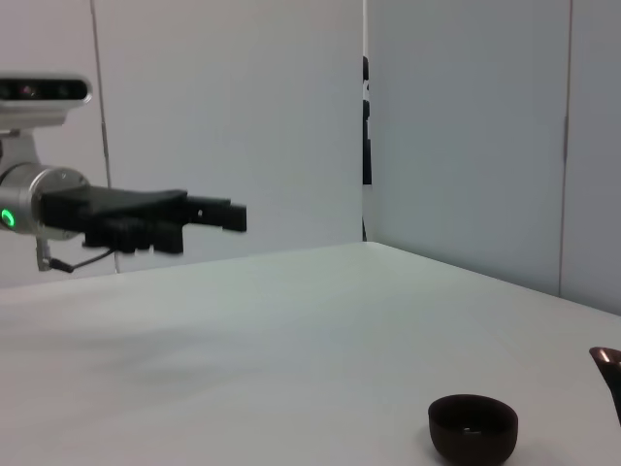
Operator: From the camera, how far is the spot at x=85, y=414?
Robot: 417 mm
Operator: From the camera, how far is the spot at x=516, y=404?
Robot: 421 mm
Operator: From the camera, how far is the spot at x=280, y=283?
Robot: 744 mm
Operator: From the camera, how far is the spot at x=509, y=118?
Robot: 702 mm
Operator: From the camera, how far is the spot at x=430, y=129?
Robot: 839 mm
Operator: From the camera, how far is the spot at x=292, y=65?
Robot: 867 mm
